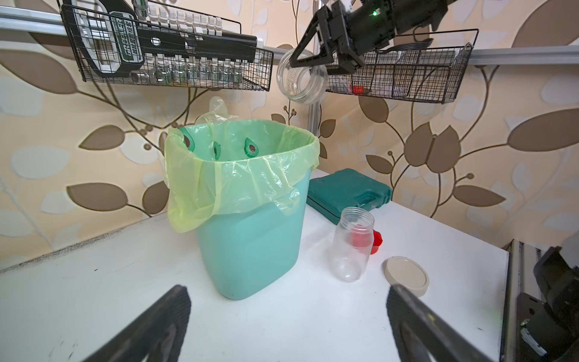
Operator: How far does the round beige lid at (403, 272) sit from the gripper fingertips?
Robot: 417 millimetres
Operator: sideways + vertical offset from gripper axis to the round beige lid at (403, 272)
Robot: right by 235 millimetres, down by 258 millimetres
